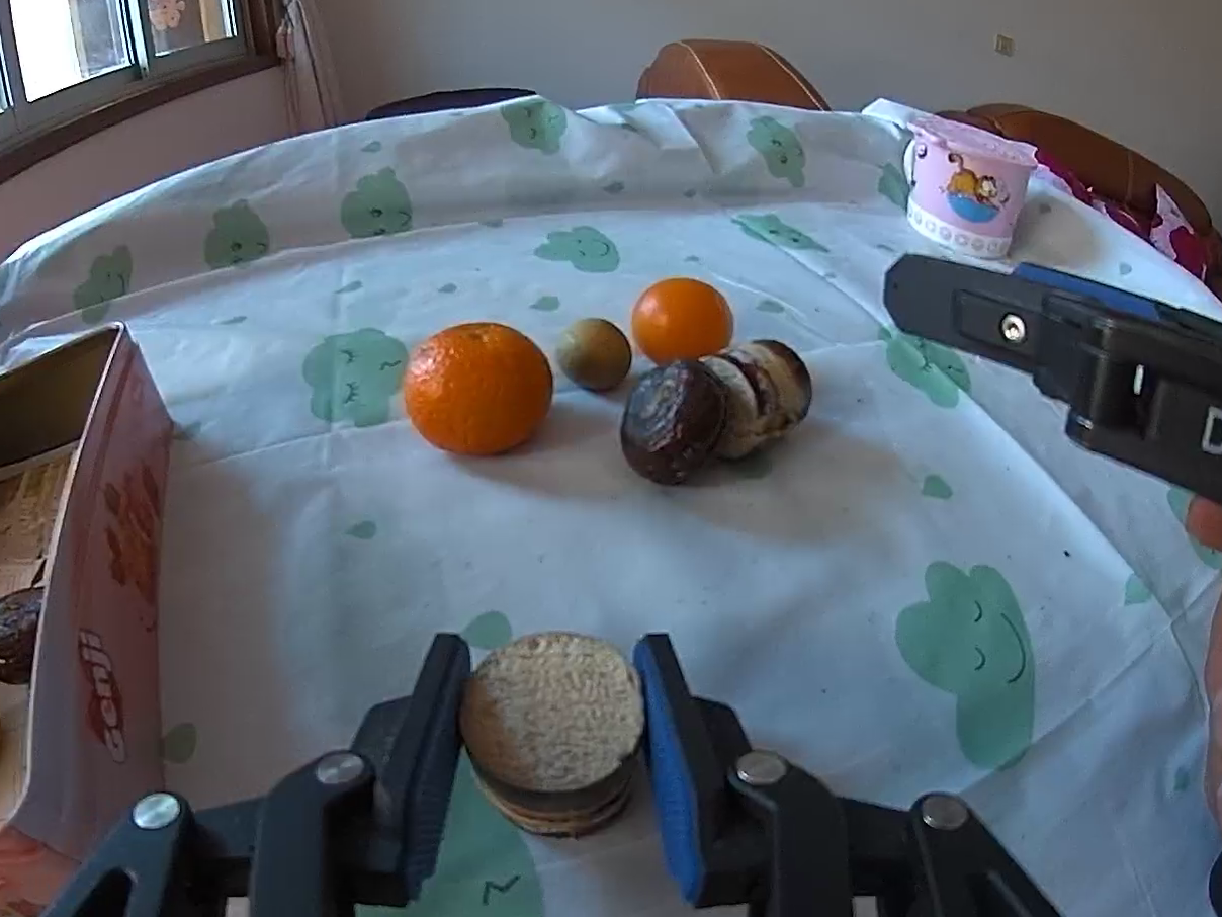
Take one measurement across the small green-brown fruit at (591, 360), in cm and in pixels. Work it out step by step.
Real size ~ 2.7 cm
Edge pixels: (579, 387), (611, 322)
Apparent size = sqrt((611 - 579)**2 + (387 - 322)**2) = 72 px
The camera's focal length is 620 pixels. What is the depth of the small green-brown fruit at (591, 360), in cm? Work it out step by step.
Distance = focal length * real size / apparent size = 620 * 2.7 / 72 = 23.2 cm
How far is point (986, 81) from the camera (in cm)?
174.1
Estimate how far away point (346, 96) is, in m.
2.03
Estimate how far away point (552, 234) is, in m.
0.34
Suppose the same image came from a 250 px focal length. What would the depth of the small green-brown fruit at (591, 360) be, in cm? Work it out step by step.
Distance = focal length * real size / apparent size = 250 * 2.7 / 72 = 9.4 cm
